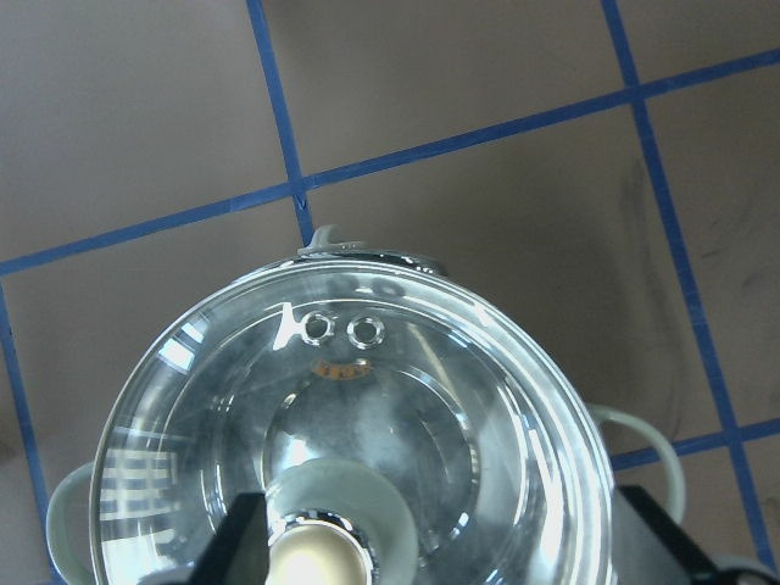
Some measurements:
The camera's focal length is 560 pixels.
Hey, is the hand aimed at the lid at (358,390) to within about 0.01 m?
No.
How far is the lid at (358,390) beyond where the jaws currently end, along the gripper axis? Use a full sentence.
Only counting the approach direction, the lid at (358,390) is forward of the fingertip plane by 16.3 cm.
